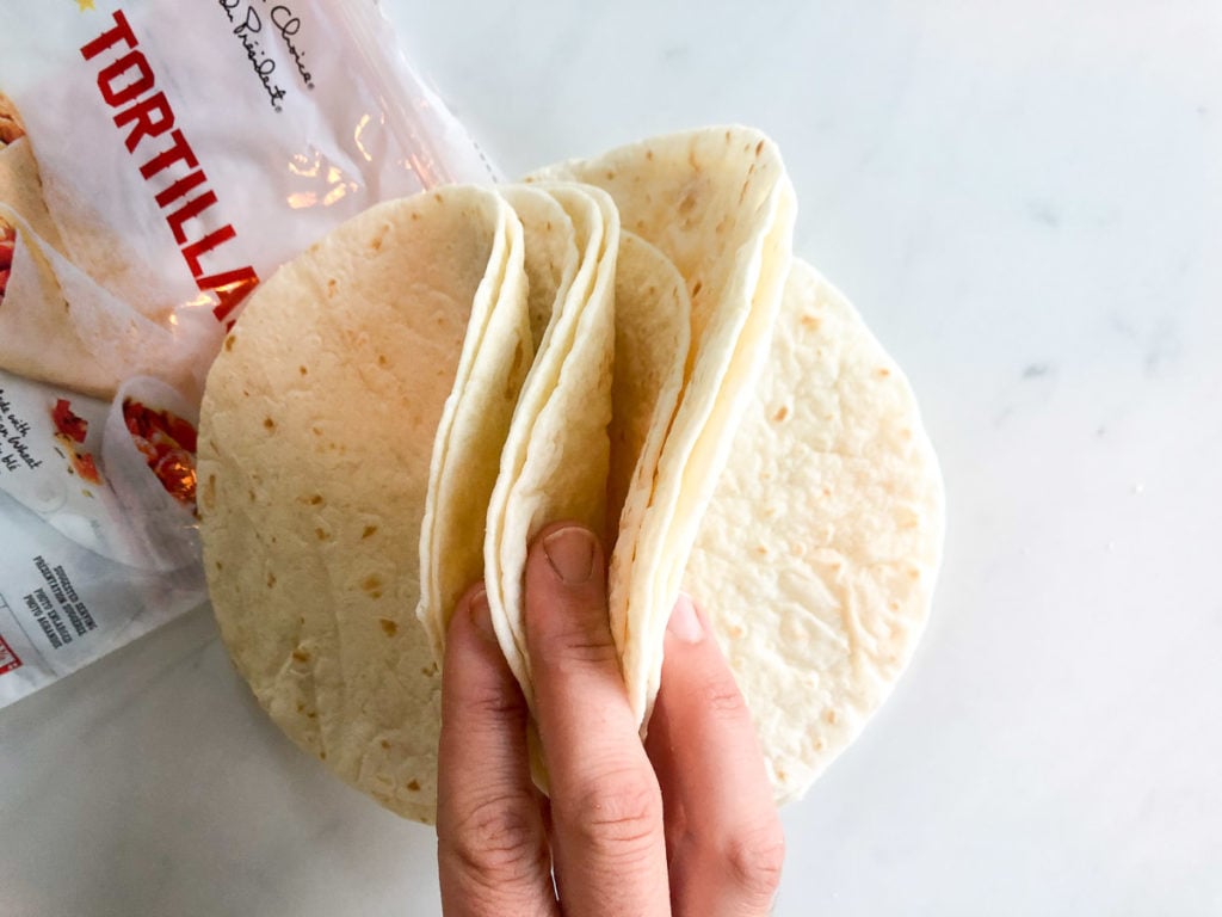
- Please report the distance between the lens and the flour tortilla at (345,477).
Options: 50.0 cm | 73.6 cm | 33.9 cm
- 33.9 cm
